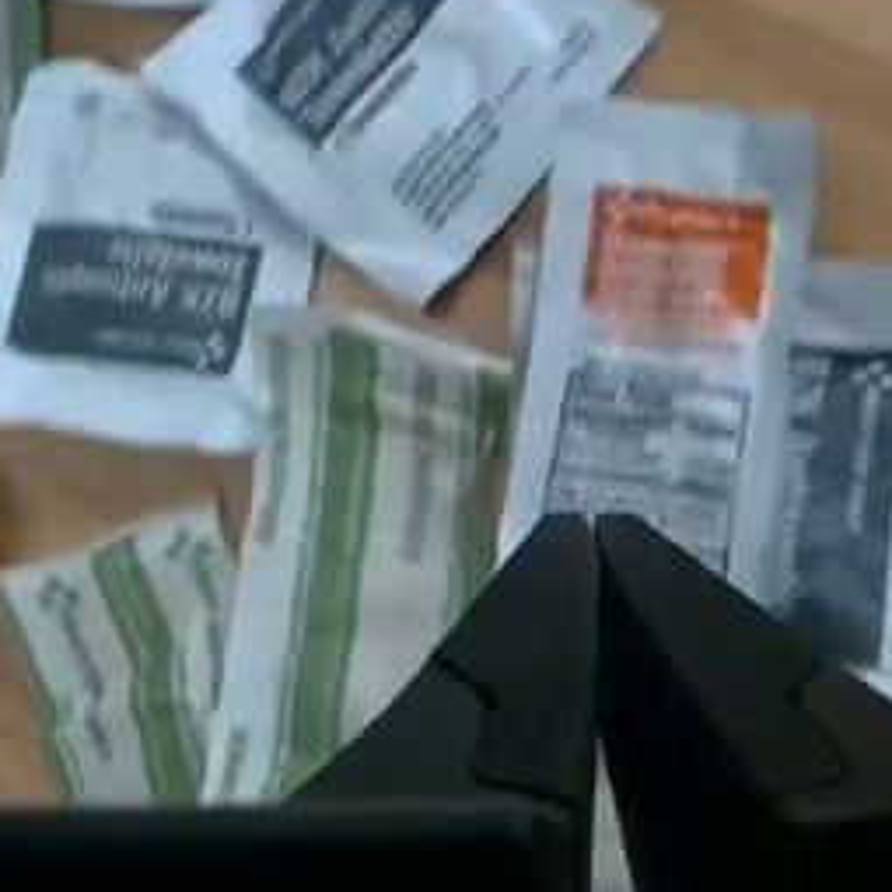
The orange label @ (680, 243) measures 2.0 cm across.
